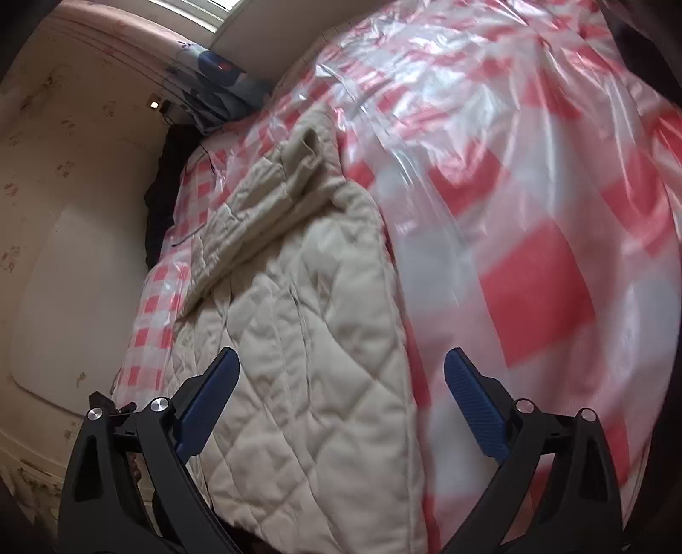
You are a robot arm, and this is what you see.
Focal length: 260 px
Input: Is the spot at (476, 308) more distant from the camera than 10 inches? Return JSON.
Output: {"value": false}
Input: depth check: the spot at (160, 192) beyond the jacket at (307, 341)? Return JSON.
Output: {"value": true}
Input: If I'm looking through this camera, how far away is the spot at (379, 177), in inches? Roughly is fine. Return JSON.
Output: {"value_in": 10}
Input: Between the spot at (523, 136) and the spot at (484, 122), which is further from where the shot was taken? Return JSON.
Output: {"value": "spot at (484, 122)"}
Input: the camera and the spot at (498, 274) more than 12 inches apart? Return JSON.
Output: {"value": false}
